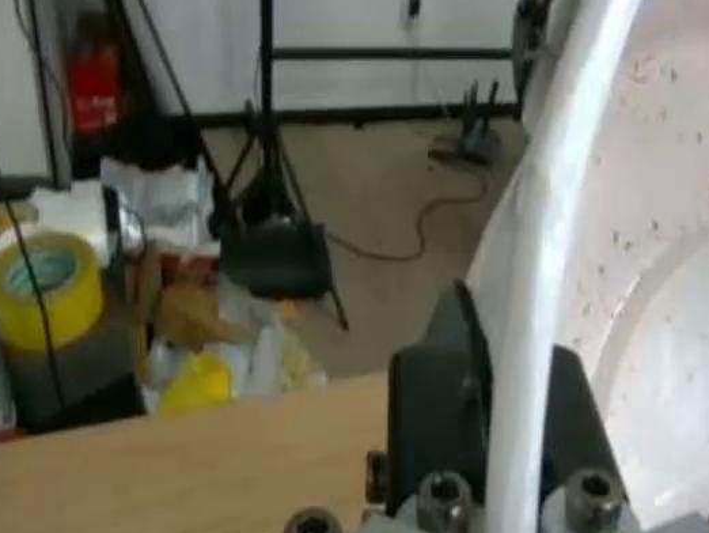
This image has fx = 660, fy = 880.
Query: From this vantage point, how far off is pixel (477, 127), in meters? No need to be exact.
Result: 2.95 m or so.
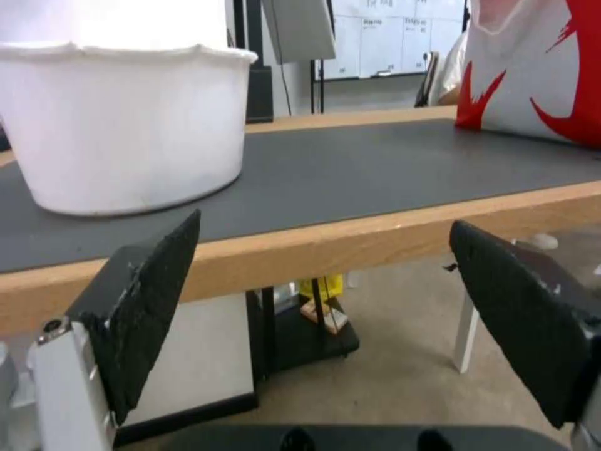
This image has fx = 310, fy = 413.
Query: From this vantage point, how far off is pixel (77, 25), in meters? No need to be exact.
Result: 0.69 m or so.
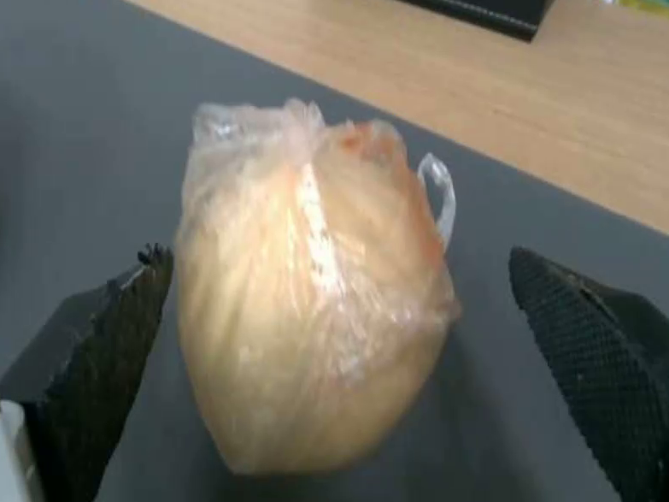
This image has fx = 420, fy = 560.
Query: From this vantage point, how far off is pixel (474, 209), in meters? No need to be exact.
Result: 0.19 m or so.
